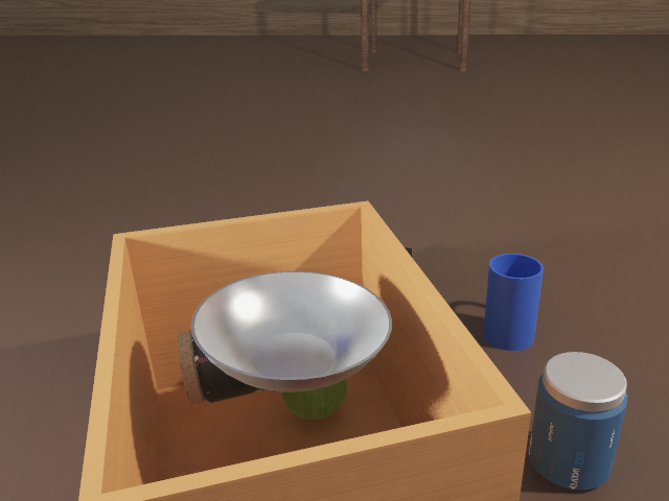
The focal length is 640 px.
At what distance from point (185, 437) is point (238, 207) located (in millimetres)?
674

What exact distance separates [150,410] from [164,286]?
0.468ft

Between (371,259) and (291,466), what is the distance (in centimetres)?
38.2

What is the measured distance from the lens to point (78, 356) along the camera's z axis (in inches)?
35.38

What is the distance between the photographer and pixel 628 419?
74.0 cm

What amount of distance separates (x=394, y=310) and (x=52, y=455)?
419mm

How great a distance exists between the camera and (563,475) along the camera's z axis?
0.642 m

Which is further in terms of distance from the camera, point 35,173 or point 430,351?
point 35,173

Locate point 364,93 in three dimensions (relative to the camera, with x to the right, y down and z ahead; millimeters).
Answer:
(103, -538, 2179)

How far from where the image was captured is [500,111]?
1.932 meters

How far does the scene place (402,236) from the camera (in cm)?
119.3

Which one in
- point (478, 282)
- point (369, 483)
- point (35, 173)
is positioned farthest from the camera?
point (35, 173)

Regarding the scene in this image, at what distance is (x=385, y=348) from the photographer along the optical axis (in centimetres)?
76.2

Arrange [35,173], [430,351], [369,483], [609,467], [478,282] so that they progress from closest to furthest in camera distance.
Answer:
[369,483], [430,351], [609,467], [478,282], [35,173]

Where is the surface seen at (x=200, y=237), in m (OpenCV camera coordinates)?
(-0.155, -0.015, 0.744)

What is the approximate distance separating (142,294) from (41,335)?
0.940 feet

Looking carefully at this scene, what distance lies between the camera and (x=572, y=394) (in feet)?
1.986

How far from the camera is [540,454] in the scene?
656 millimetres

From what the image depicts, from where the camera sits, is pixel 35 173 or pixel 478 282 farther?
pixel 35 173

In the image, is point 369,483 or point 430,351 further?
point 430,351

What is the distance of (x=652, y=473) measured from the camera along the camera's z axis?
66.7 cm

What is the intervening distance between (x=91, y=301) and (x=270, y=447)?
460mm

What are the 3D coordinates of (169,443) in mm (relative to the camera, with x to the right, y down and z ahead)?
(-188, 220, 737)
